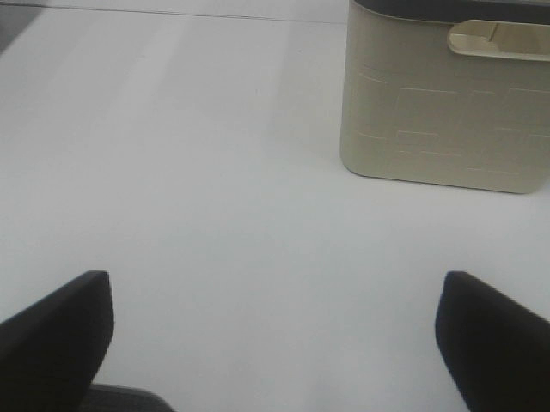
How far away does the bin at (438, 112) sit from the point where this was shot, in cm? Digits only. 37.7
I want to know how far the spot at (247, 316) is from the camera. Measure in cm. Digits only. 36.3
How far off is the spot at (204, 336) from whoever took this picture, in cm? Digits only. 35.2
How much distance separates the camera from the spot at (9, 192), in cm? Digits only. 45.3
